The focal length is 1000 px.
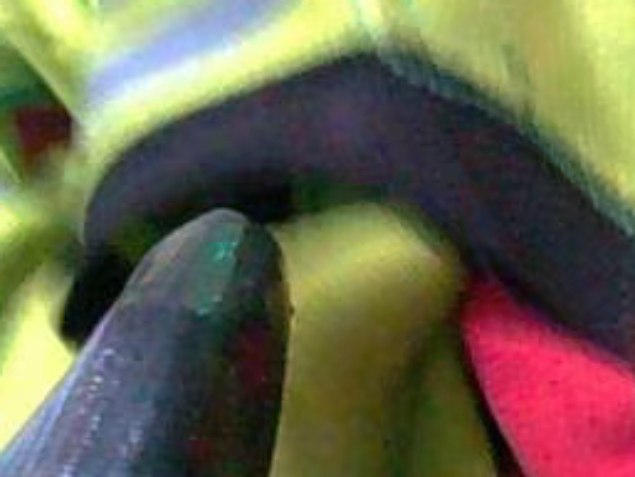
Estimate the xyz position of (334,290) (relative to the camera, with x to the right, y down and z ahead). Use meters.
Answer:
(0.002, 0.006, 0.112)

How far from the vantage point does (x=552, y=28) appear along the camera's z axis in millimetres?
122

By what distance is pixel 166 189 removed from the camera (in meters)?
0.131

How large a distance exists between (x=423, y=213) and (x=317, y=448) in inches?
1.23

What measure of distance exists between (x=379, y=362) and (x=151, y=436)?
2.06 inches

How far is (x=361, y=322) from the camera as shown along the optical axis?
0.111 metres

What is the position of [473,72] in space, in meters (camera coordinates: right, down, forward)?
(0.019, -0.020, 0.119)

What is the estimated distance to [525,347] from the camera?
109mm

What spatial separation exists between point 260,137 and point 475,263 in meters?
0.031

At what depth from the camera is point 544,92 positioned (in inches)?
4.63

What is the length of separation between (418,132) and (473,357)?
2.8 centimetres

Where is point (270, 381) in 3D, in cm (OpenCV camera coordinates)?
(-0.4, 1.3, 9.1)

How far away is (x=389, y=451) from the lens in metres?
0.109

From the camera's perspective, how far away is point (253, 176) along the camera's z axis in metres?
0.126

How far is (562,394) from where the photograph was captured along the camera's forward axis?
10.8 centimetres

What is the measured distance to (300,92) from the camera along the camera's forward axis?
4.92 inches
